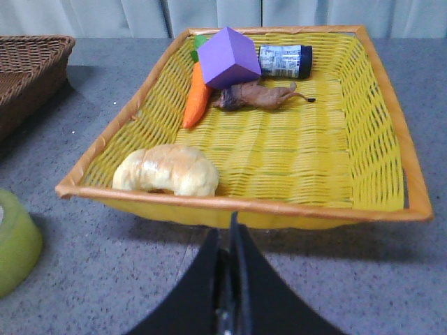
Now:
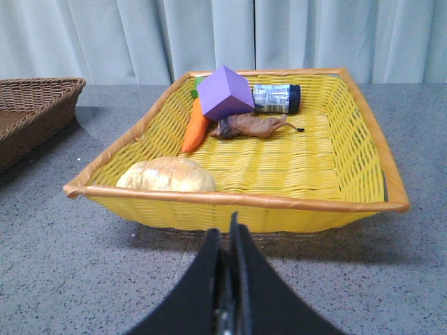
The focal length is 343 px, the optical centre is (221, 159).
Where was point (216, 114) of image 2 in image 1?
[220, 82]
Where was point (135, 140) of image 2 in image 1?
[132, 119]
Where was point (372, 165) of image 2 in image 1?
[391, 158]
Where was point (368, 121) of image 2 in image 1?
[388, 101]
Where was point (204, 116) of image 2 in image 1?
[206, 85]
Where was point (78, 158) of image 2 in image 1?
[73, 131]
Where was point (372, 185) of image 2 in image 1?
[390, 181]
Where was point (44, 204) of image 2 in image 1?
[40, 187]
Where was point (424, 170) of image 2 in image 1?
[442, 150]
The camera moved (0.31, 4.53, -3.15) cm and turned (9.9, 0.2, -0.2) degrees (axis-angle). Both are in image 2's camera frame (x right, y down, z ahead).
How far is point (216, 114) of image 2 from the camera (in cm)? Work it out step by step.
In image 1: (220, 82)
Lens distortion: small
With the camera's turn undone = (220, 82) rotated by (-9.9, -0.2, 0.2) degrees = (219, 143)
Shift in y = 143 - 114 = 29 px
Pixels from centre = 143 - 159 = -16 px
Depth = (focal length × move down - pixels from centre × move ahead) / shift = (343 × 4.53 - (-16) × (-3.15)) / 29 = (1553.79 - 50.4) / 29 = 1503.39 / 29 = 51.8 cm
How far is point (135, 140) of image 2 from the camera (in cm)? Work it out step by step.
In image 1: (132, 119)
Lens distortion: small
With the camera's turn undone = (132, 119) rotated by (-9.9, -0.2, 0.2) degrees = (131, 178)
Shift in y = 178 - 140 = 38 px
Pixels from centre = 178 - 159 = 19 px
Depth = (focal length × move down - pixels from centre × move ahead) / shift = (343 × 4.53 - 19 × (-3.15)) / 38 = (1553.79 - (-59.85)) / 38 = 1613.64 / 38 = 42.5 cm
